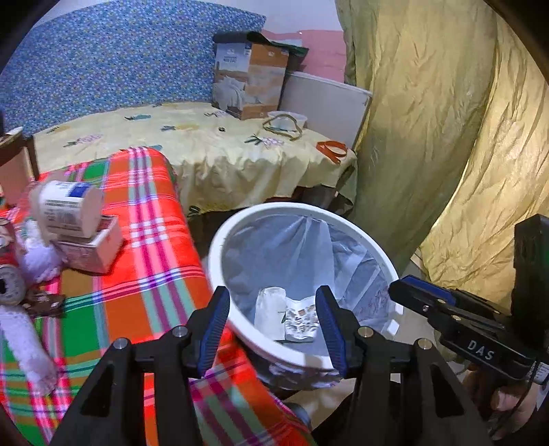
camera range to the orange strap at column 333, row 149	87.7 centimetres
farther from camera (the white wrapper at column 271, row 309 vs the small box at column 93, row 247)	the white wrapper
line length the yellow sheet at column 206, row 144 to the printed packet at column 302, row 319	60.8 centimetres
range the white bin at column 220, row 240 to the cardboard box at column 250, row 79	114.6 centimetres
